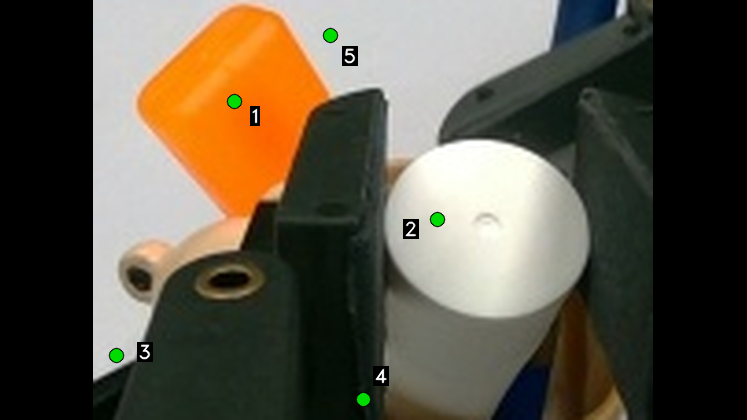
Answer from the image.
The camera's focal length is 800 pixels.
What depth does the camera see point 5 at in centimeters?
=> Estimated at 34.3 centimetres.
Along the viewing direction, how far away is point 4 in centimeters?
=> I'd estimate 8.5 centimetres.
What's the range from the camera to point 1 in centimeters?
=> It's 12.1 centimetres away.
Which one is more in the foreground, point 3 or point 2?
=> Should be point 2.
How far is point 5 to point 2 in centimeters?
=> About 25.9 centimetres.
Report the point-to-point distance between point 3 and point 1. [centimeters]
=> approx 13.1 centimetres
